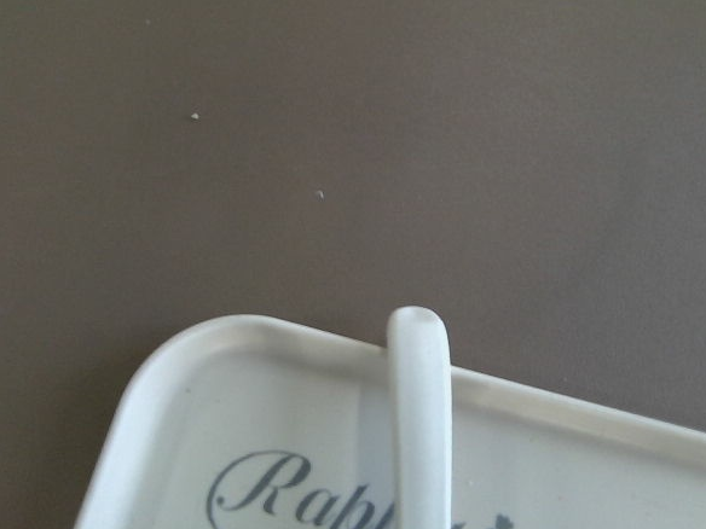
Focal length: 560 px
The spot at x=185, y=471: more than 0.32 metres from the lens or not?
No

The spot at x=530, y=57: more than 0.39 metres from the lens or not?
No

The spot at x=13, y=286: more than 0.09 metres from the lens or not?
Yes

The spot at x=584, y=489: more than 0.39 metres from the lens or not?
No

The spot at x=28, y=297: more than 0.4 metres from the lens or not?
No

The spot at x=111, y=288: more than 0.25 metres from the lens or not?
No

